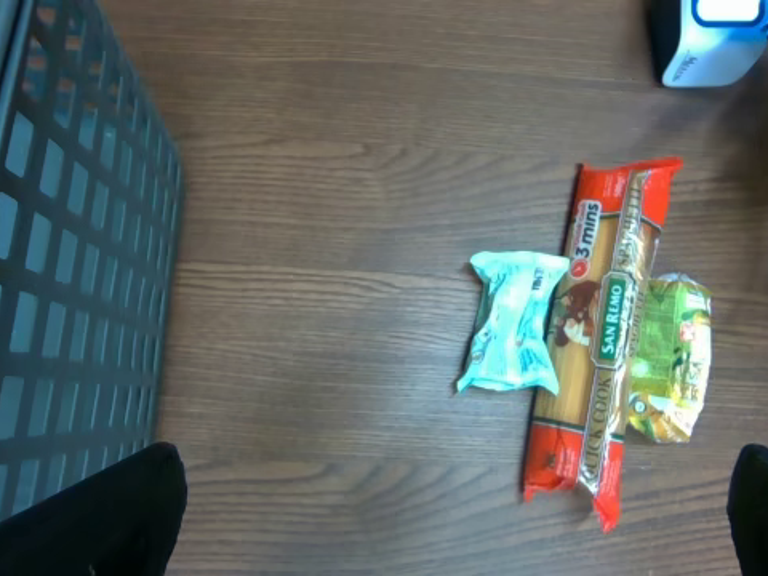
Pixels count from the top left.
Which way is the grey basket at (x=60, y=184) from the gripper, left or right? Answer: Hmm, left.
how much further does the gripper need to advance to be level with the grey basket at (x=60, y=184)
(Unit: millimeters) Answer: Close to 181 millimeters.
